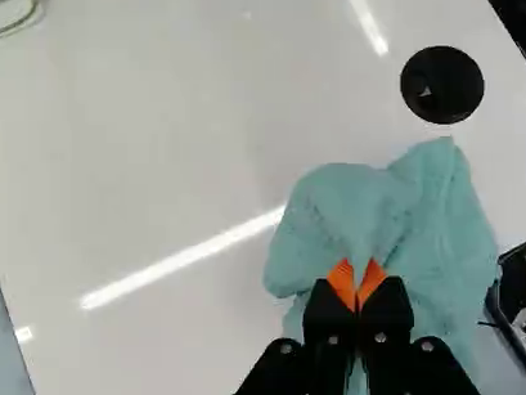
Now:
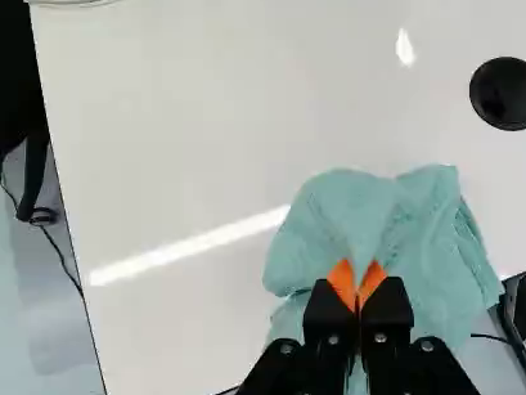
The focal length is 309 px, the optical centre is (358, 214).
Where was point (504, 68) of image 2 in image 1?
[435, 58]
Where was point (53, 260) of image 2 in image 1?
hidden
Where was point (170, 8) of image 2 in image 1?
[79, 29]
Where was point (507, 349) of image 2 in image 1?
[497, 333]
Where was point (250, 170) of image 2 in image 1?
[175, 194]
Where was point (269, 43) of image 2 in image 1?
[185, 55]
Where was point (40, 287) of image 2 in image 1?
hidden
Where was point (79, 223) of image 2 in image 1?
[4, 267]
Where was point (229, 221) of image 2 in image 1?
[157, 251]
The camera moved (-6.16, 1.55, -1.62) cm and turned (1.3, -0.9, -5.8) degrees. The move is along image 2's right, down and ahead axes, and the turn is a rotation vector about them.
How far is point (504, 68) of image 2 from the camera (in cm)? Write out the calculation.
Same point in image 1: (435, 58)
Lens distortion: small
With the camera's turn undone = (435, 58) rotated by (-1.3, 0.9, 5.8) degrees = (454, 75)
Shift in x = 454 − 504 = -50 px
Pixels from centre = 454 − 358 = 96 px
Depth = (focal length × move right − pixels from centre × move ahead) / shift = (309 × (-6.16) − 96 × (-1.62)) / (-50) = (-1903.44 − (-155.52)) / (-50) = -1747.92 / (-50) = 35.0 cm
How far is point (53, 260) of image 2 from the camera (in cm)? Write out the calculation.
Same point in image 1: hidden, so can't triangulate
Estimated depth ≈ 109.3 cm
